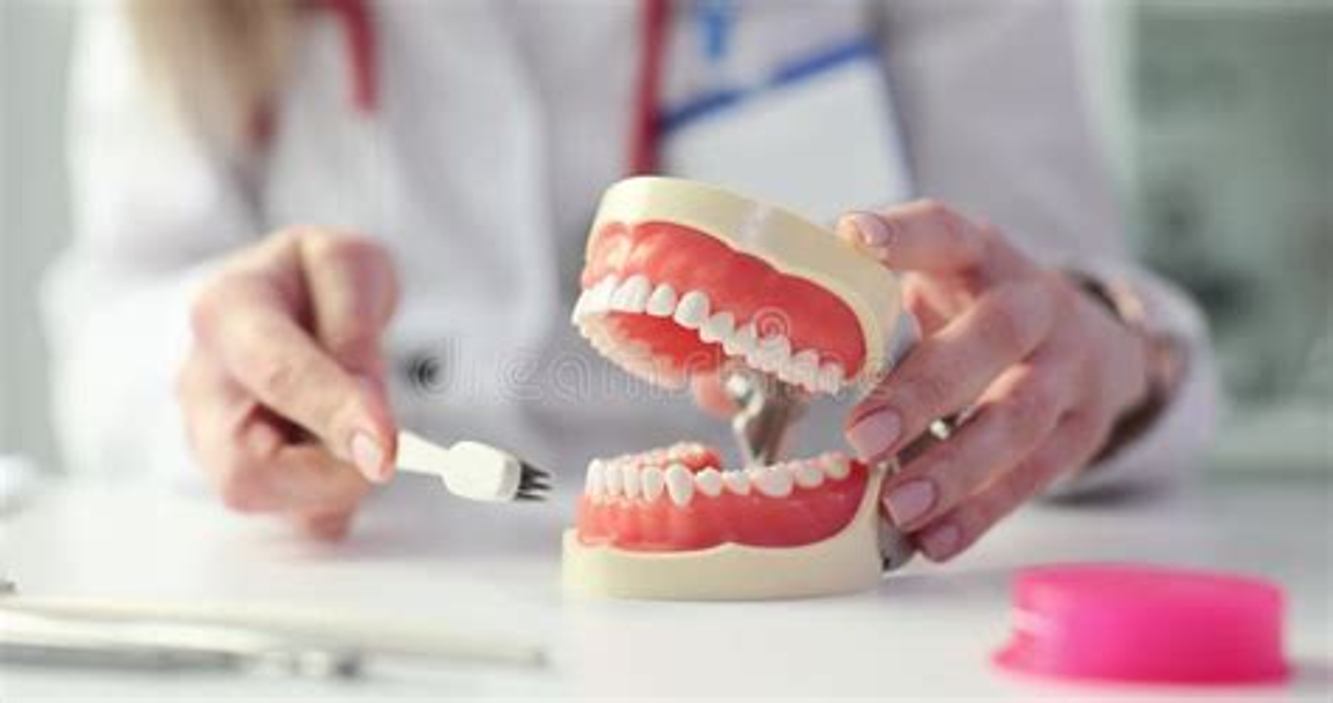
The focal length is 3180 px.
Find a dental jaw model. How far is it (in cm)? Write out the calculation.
Pixel: (766, 358)
Opposite edges: (715, 189), (743, 594)
Apparent size = √((743 − 715)² + (594 − 189)²) = 406 px
Actual size ≈ 11.3 cm
Depth = focal length × actual size ÷ apparent size = 3180 × 11.3 ÷ 406 = 88.5 cm
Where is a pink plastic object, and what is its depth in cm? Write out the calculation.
Pixel: (1145, 625)
Opposite edges: (1013, 620), (1280, 631)
Apparent size = √((1280 − 1013)² + (631 − 620)²) = 267 px
Actual size ≈ 6.5 cm
Depth = focal length × actual size ÷ apparent size = 3180 × 6.5 ÷ 267 = 77.4 cm
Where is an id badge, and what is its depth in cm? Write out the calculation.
Pixel: (797, 136)
Opposite edges: (659, 144), (898, 133)
Apparent size = √((898 − 659)² + (144 − 133)²) = 239 px
Actual size ≈ 9.9 cm
Depth = focal length × actual size ÷ apparent size = 3180 × 9.9 ÷ 239 = 131.7 cm
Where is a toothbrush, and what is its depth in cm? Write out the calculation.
Pixel: (473, 471)
Opposite edges: (400, 451), (549, 490)
Apparent size = √((549 − 400)² + (490 − 451)²) = 154 px
Actual size ≈ 4.3 cm
Depth = focal length × actual size ÷ apparent size = 3180 × 4.3 ÷ 154 = 88.8 cm
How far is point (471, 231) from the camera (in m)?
1.33
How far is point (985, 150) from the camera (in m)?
1.36
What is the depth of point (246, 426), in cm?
102.5
